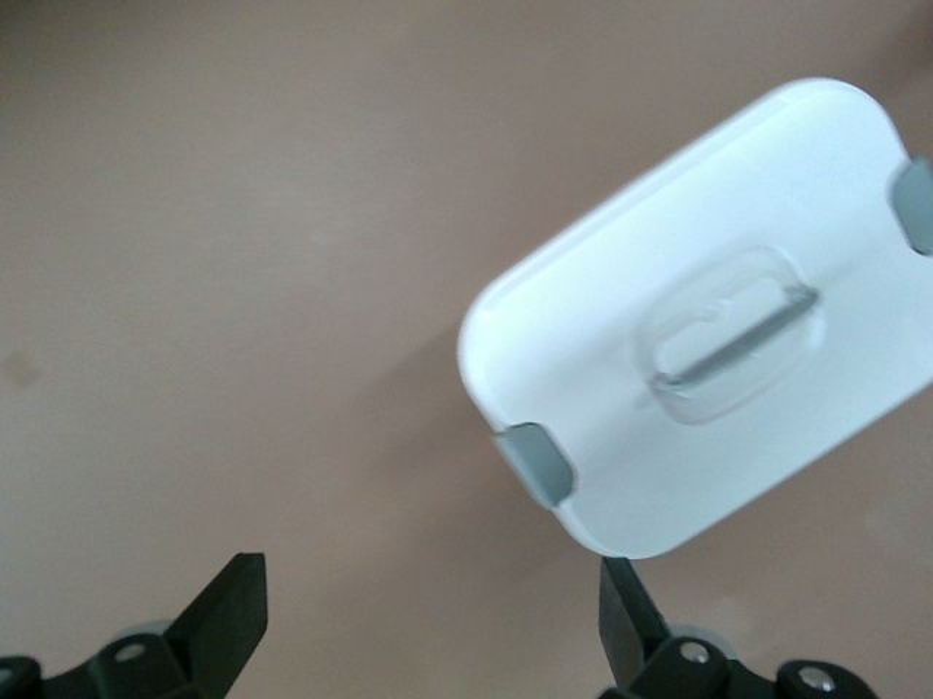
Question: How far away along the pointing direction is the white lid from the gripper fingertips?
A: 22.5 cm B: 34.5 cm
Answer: A

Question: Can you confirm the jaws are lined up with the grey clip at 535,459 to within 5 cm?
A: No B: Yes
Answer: A

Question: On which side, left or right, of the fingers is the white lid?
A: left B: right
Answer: B

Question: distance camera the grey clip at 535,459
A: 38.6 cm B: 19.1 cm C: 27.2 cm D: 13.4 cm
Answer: A

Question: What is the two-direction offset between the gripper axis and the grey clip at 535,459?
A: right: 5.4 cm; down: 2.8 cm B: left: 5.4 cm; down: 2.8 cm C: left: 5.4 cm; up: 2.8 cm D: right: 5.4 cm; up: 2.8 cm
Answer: A

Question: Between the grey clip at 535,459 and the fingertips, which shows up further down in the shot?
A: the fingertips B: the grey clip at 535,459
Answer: A

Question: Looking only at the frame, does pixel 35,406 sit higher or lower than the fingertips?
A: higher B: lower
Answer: A

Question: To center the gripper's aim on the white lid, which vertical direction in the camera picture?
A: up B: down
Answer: A

